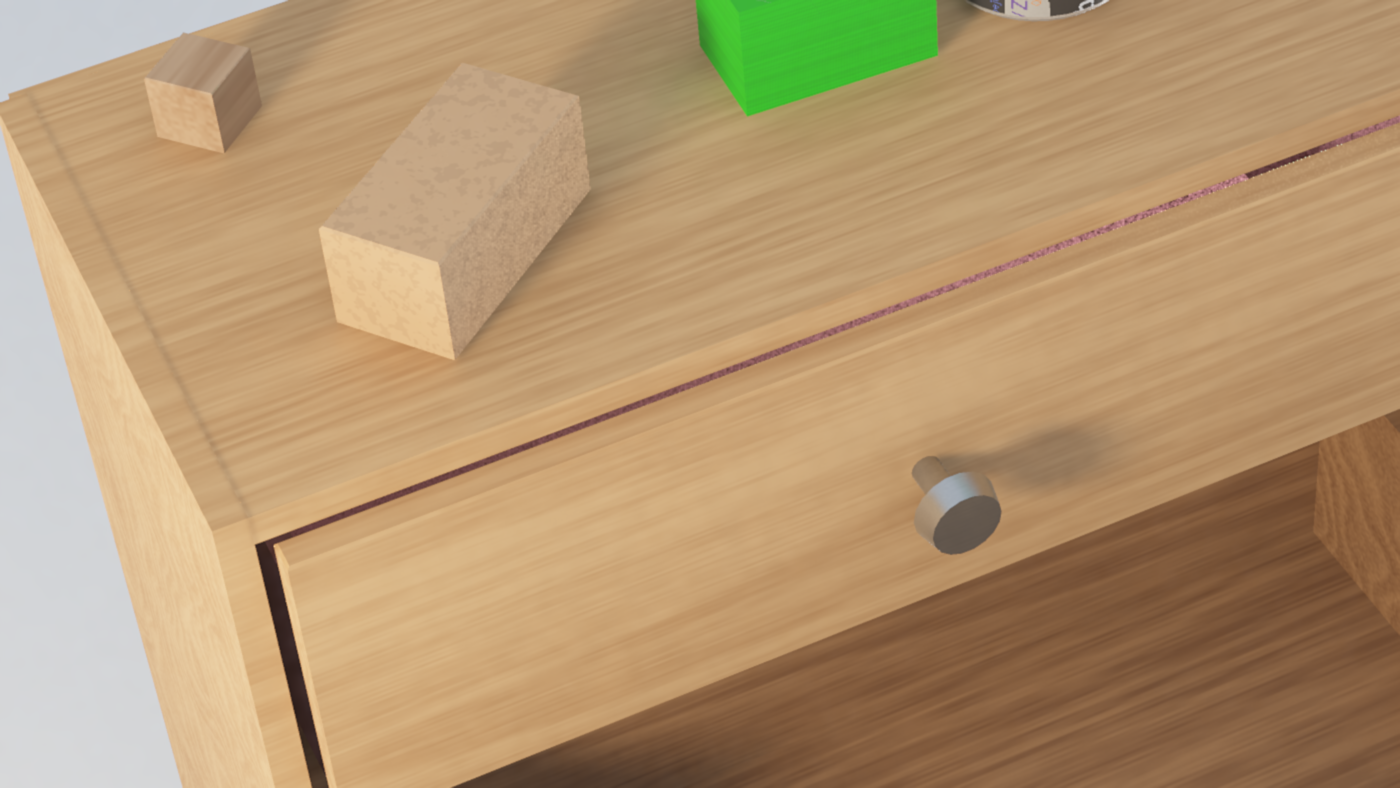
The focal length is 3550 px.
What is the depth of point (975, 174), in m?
1.102
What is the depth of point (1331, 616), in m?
1.314
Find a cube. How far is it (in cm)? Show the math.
Pixel: (203, 92)
Edges: (145, 77), (261, 106)
Apparent size = √((261 − 145)² + (106 − 77)²) = 120 px
Real size ≈ 4.0 cm
Depth = focal length × real size ÷ apparent size = 3550 × 4.0 ÷ 120 = 118.3 cm
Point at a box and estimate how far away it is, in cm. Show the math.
Pixel: (456, 210)
Edges: (360, 328), (550, 88)
Apparent size = √((550 − 360)² + (328 − 88)²) = 306 px
Real size ≈ 9.4 cm
Depth = focal length × real size ÷ apparent size = 3550 × 9.4 ÷ 306 = 109.1 cm
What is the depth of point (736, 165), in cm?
111.3
